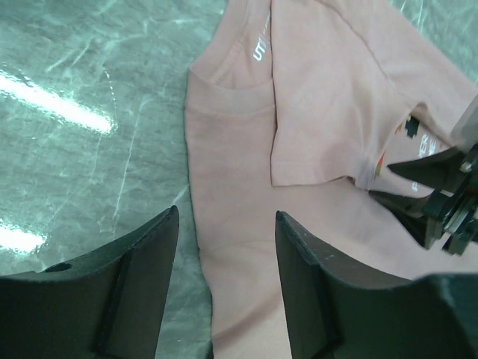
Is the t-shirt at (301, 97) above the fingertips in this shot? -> yes
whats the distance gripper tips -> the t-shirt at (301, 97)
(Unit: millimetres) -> approximately 191 mm
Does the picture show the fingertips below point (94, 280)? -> no
